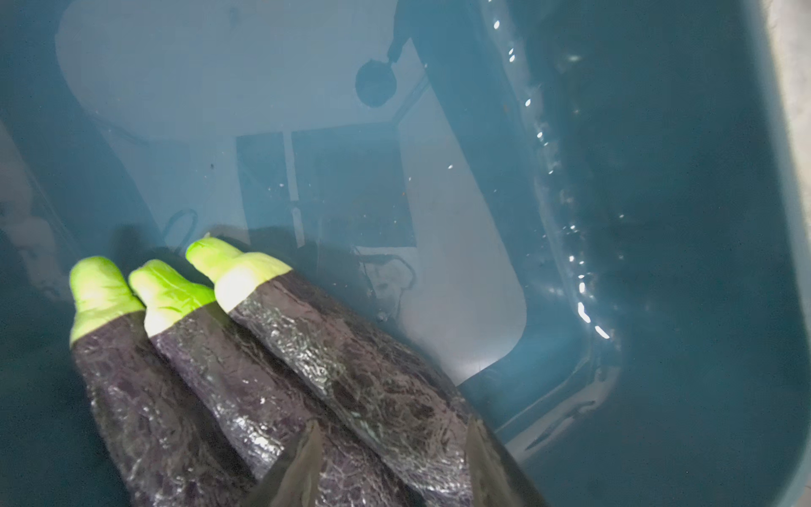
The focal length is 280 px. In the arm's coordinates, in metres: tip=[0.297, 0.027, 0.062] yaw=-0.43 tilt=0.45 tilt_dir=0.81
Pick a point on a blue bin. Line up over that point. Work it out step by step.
Blue bin: at (508, 167)
Going straight down, the gripper lands at: (392, 420)
Gap right in the image ≈ 0.066 m
Gap up in the image ≈ 0.098 m
Image right, in the arm's axes = (cos(yaw), sin(yaw)) = (cos(-0.43), sin(-0.43)) = (0.909, -0.417)
Image up, in the arm's axes = (-sin(yaw), cos(yaw)) = (0.417, 0.909)
Move = gap right × image right + gap up × image up = 0.066 × (0.909, -0.417) + 0.098 × (0.417, 0.909) = (0.101, 0.062) m
Goal = tip + move = (0.297, 0.027) + (0.101, 0.062) = (0.398, 0.089) m
Length of the move = √(0.101² + 0.062²) = 0.119 m
Already lined up (within 0.02 m)? 0.119 ≥ 0.02, so no
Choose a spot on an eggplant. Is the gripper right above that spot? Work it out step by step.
Eggplant: at (263, 405)
Going straight down, the gripper lands at: (392, 420)
Gap right in the image ≈ -0.045 m
Gap up in the image ≈ 0.005 m
Image right, in the arm's axes = (cos(yaw), sin(yaw)) = (cos(-0.43), sin(-0.43)) = (0.909, -0.417)
Image up, in the arm's axes = (-sin(yaw), cos(yaw)) = (0.417, 0.909)
Move = gap right × image right + gap up × image up = -0.045 × (0.909, -0.417) + 0.005 × (0.417, 0.909) = (-0.039, 0.023) m
Goal = tip + move = (0.297, 0.027) + (-0.039, 0.023) = (0.258, 0.050) m
Length of the move = √((-0.039)² + 0.023²) = 0.045 m
Lined up (within 0.02 m)? 0.045 ≥ 0.02, so no
